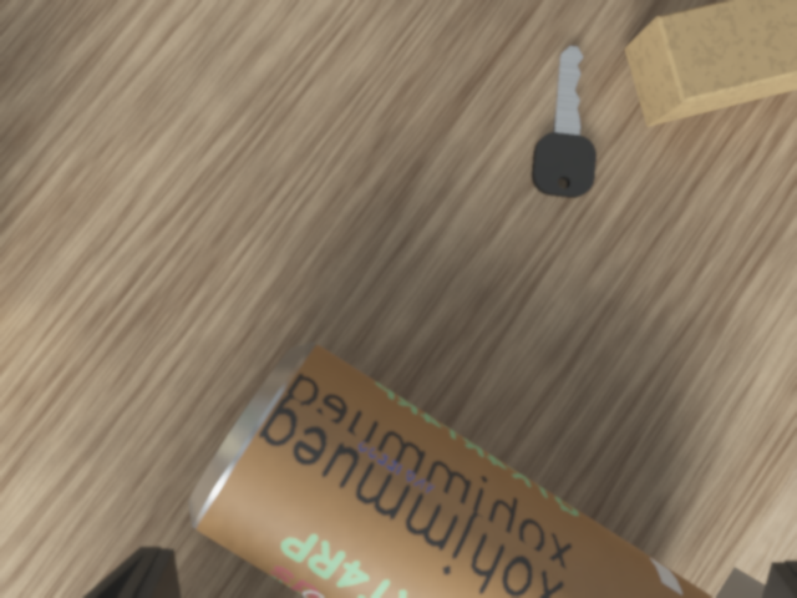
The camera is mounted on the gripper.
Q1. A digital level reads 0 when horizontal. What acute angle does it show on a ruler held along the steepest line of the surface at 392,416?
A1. 58 degrees

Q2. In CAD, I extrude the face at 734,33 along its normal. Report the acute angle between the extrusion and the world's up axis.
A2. 0 degrees

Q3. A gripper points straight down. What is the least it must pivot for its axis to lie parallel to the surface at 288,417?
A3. 67 degrees

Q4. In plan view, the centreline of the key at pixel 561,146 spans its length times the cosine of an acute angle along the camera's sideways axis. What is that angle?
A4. 85 degrees

